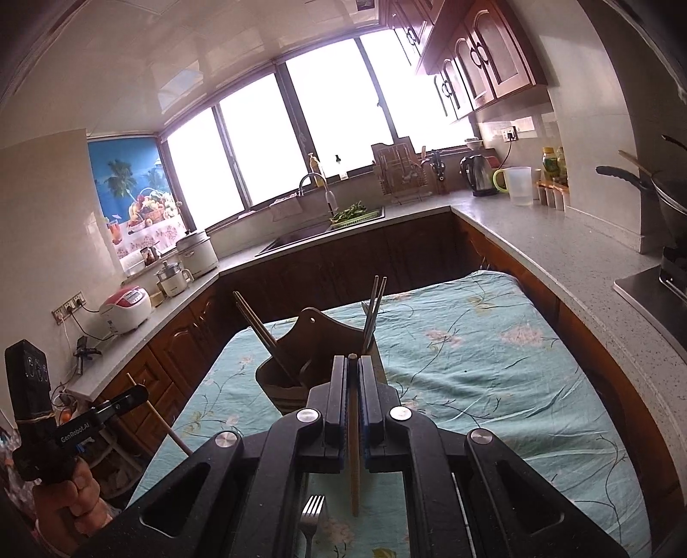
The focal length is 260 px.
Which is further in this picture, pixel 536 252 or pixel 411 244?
pixel 411 244

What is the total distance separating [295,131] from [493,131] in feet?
4.740

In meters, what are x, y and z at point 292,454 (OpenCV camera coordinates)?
(-0.015, 0.042, 0.059)

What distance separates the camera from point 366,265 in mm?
1392

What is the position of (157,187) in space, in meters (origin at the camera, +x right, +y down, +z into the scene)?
(-1.689, -0.946, 1.751)

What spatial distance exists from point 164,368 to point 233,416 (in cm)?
85.0

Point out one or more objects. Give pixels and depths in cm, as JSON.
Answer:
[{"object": "fork", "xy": [311, 517], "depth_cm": 22.2}]

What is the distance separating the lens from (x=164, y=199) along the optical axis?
1.827 metres

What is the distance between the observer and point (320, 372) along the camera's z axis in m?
0.298

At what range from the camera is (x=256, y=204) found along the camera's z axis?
2.041 meters

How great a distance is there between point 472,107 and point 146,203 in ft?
7.838

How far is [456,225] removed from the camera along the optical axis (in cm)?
117.3

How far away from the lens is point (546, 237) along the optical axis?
56.0 centimetres

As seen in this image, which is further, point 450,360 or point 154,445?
point 154,445

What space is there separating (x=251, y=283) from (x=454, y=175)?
144.8 centimetres

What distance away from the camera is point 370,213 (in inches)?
55.70

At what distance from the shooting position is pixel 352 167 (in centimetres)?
180.9

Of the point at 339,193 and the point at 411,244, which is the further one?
the point at 339,193
